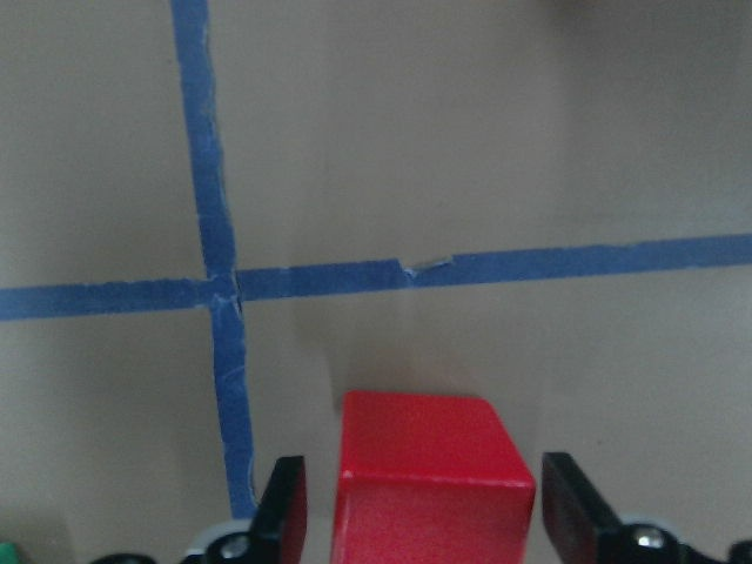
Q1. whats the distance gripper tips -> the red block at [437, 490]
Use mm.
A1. ~26 mm.

